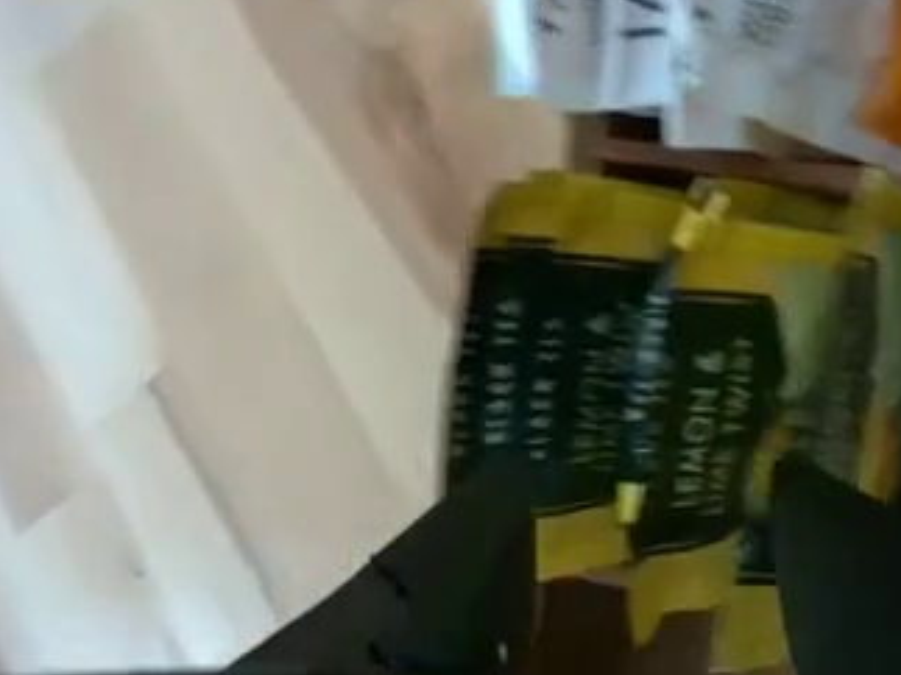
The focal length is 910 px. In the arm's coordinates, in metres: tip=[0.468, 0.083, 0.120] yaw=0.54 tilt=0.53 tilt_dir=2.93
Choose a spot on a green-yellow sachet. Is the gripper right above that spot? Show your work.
Green-yellow sachet: at (687, 397)
Spot straight below the gripper: (714, 471)
Offset right in the picture ~ -0.003 m
Offset up in the picture ~ 0.010 m
Picture right, in the arm's axes = (cos(yaw), sin(yaw)) = (cos(0.54), sin(0.54)) = (0.858, 0.514)
Picture up, in the arm's axes = (-sin(yaw), cos(yaw)) = (-0.514, 0.858)
Move = offset right * picture right + offset up * picture up = -0.003 * (0.858, 0.514) + 0.010 * (-0.514, 0.858) = (-0.008, 0.007) m
Goal = tip + move = (0.468, 0.083) + (-0.008, 0.007) = (0.460, 0.090) m
Length of the move = sqrt((-0.008)**2 + 0.007**2) = 0.011 m
Lined up (within 0.02 m)? 0.011 < 0.02, so yes
